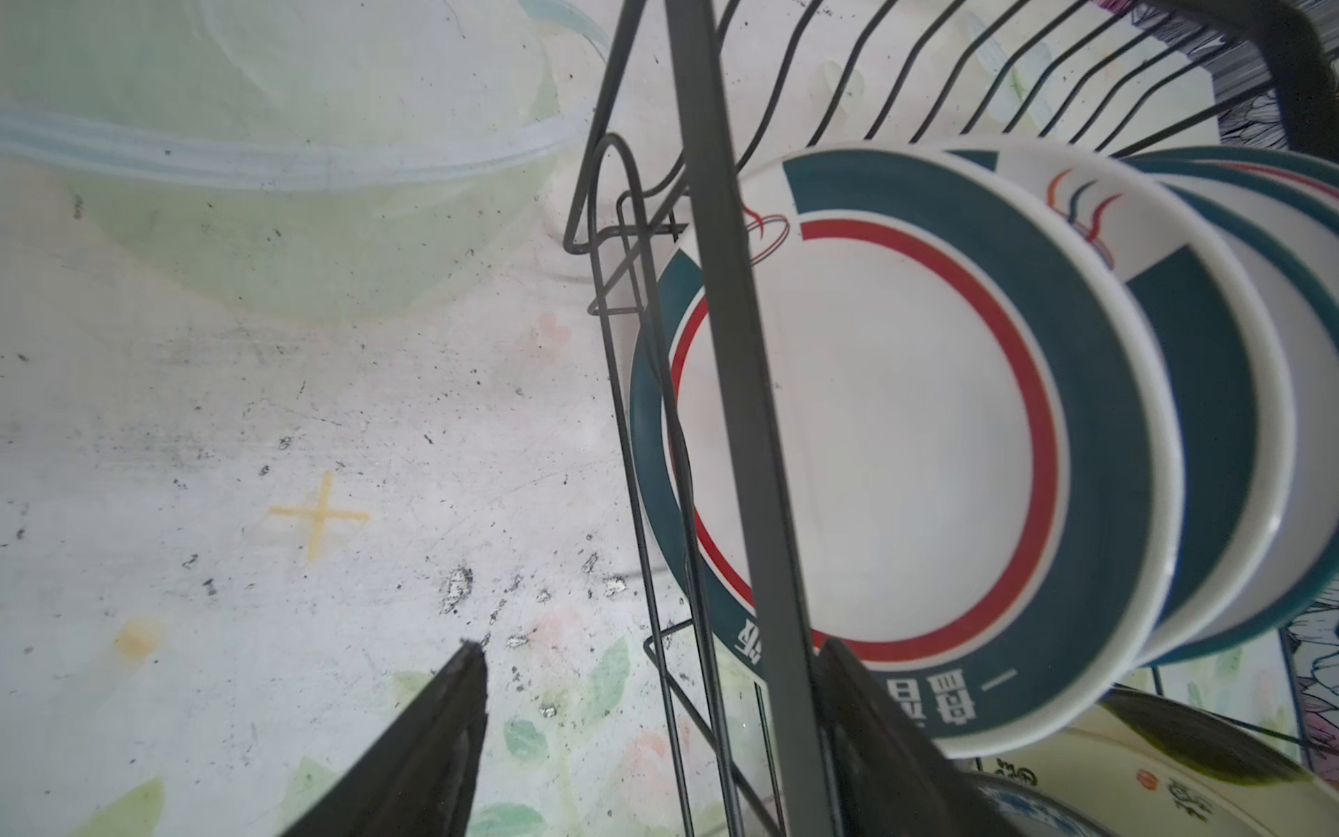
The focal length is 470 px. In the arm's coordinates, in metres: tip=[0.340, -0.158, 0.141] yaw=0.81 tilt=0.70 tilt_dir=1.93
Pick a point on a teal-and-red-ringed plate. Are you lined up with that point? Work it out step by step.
Teal-and-red-ringed plate: at (905, 434)
Spot straight below the gripper: (550, 566)
Gap right in the picture ≈ 0.088 m
Gap up in the picture ≈ 0.048 m
Picture right, in the arm's axes = (cos(yaw), sin(yaw)) = (cos(0.81), sin(0.81)) = (0.689, 0.724)
Picture up, in the arm's axes = (-sin(yaw), cos(yaw)) = (-0.724, 0.689)
Move = gap right * picture right + gap up * picture up = 0.088 * (0.689, 0.724) + 0.048 * (-0.724, 0.689) = (0.026, 0.097) m
Target = tip + move = (0.340, -0.158) + (0.026, 0.097) = (0.366, -0.061) m
Distance to move = sqrt(0.026^2 + 0.097^2) = 0.100 m
Lined up (within 0.02 m)? 0.100 >= 0.02, so no
